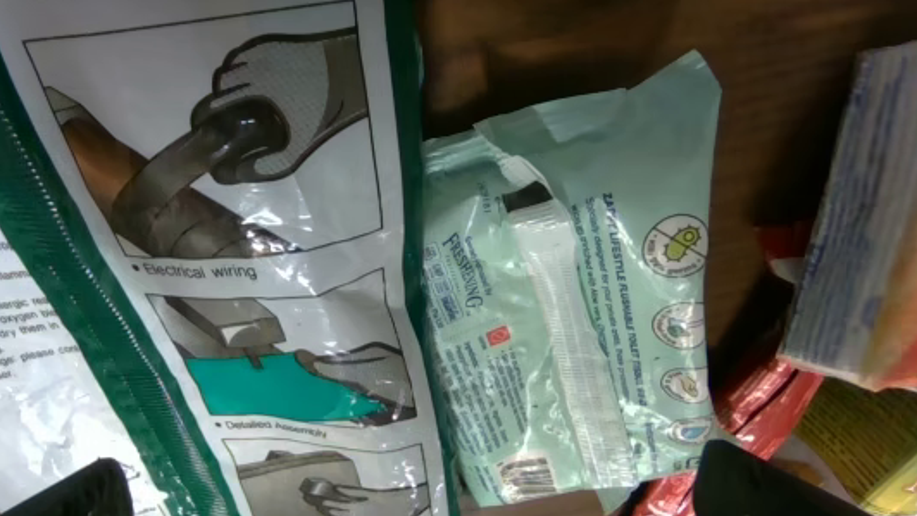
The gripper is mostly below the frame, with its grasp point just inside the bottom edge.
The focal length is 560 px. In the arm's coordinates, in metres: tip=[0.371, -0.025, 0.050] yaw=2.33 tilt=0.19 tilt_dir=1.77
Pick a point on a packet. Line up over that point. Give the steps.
Packet: at (567, 228)
Where the gripper would land: (377, 383)
Error right in the image ≈ 0.039 m
Error up in the image ≈ 0.033 m
Image right, in the arm's axes = (cos(yaw), sin(yaw)) = (cos(2.33), sin(2.33)) = (-0.688, 0.725)
Image up, in the arm's axes = (-sin(yaw), cos(yaw)) = (-0.725, -0.688)
Move = error right × image right + error up × image up = 0.039 × (-0.688, 0.725) + 0.033 × (-0.725, -0.688) = (-0.051, 0.006) m
Goal = tip + move = (0.371, -0.025) + (-0.051, 0.006) = (0.320, -0.019) m
Distance to move = √((-0.051)² + 0.006²) = 0.051 m
Already lined up (within 0.02 m)? 0.051 ≥ 0.02, so no
